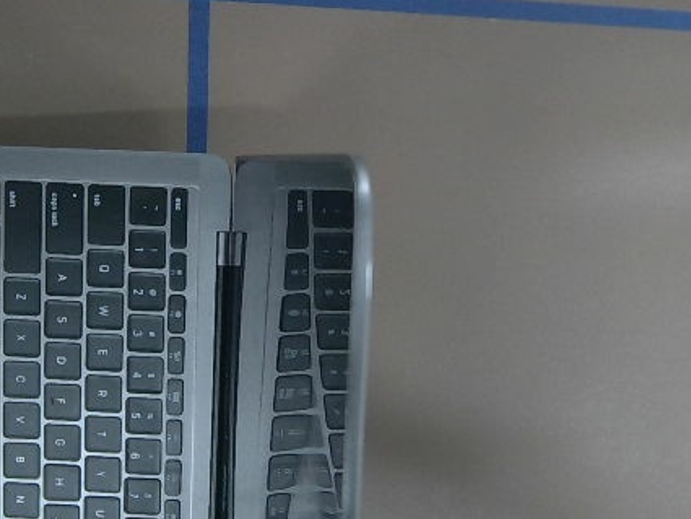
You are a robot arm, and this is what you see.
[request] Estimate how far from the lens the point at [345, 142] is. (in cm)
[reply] 37.1 cm
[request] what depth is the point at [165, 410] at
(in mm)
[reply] 350 mm
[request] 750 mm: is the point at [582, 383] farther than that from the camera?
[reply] nope
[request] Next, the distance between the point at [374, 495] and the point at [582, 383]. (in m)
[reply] 0.125 m
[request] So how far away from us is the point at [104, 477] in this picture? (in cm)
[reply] 34.8 cm
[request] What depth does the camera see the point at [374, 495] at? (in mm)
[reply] 396 mm
